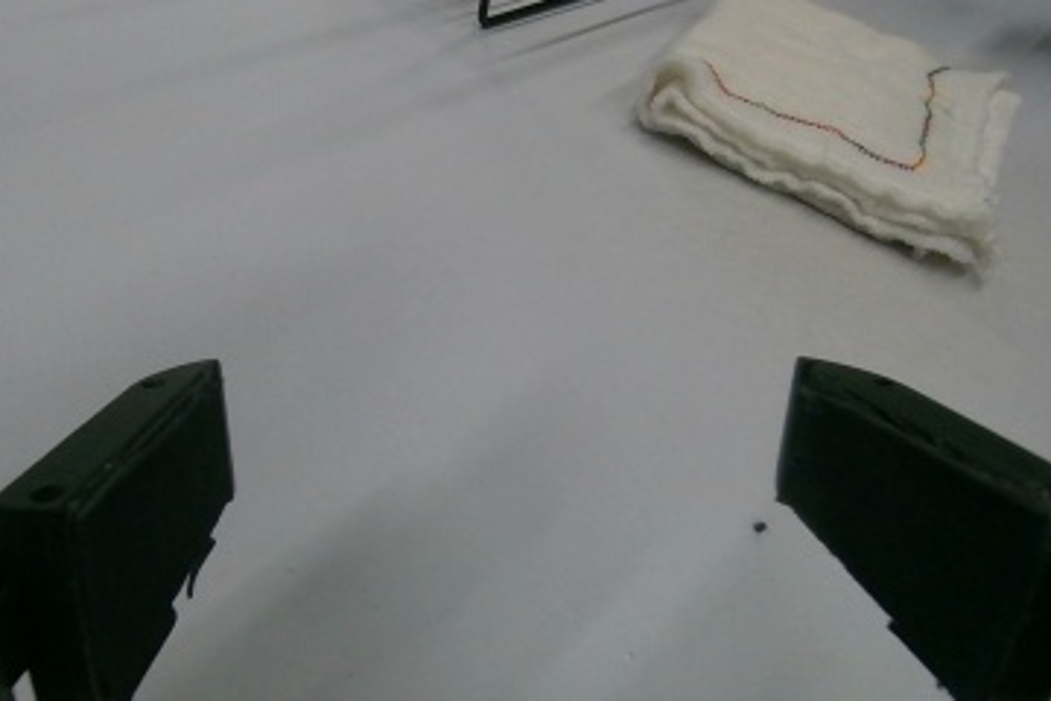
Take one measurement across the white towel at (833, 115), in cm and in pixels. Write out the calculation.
Actual size ≈ 14.2 cm
Opposite edges: (668, 55), (994, 175)
Apparent size = √((994 - 668)² + (175 - 55)²) = 347 px
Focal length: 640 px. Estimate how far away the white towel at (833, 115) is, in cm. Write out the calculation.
Distance from the camera = focal length × actual size / apparent size = 640 × 14.2 / 347 = 26.2 cm
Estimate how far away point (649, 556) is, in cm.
14.3
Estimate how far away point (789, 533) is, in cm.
15.1
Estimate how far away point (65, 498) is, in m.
0.060
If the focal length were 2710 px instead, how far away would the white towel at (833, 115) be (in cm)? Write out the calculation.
Distance from the camera = focal length × actual size / apparent size = 2710 × 14.2 / 347 = 110.9 cm
